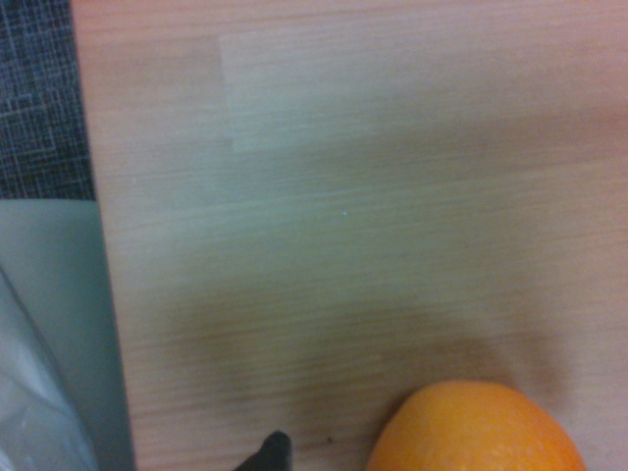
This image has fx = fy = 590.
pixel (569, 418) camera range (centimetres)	14
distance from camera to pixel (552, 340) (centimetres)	14
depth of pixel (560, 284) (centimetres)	14
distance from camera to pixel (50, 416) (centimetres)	25
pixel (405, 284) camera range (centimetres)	14
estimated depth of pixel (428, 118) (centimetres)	14
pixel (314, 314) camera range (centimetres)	14
